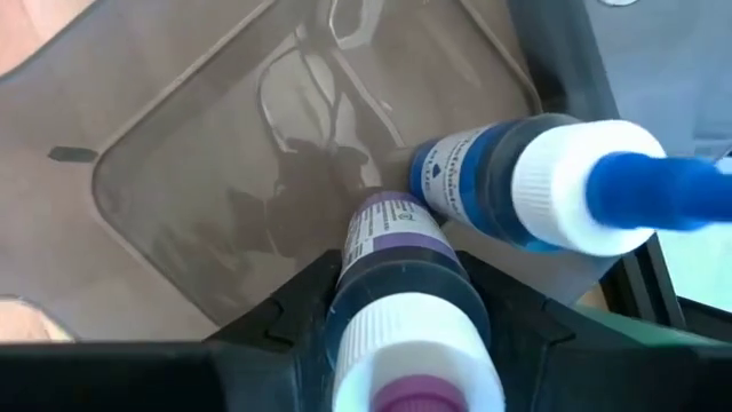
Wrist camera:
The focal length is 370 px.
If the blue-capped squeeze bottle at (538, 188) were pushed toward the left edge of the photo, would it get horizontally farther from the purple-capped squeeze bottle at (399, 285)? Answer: no
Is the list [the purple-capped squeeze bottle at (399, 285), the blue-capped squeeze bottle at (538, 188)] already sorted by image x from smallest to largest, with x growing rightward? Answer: yes
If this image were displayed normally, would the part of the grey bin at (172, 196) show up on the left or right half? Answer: left
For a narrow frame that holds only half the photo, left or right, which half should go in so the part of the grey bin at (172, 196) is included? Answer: left
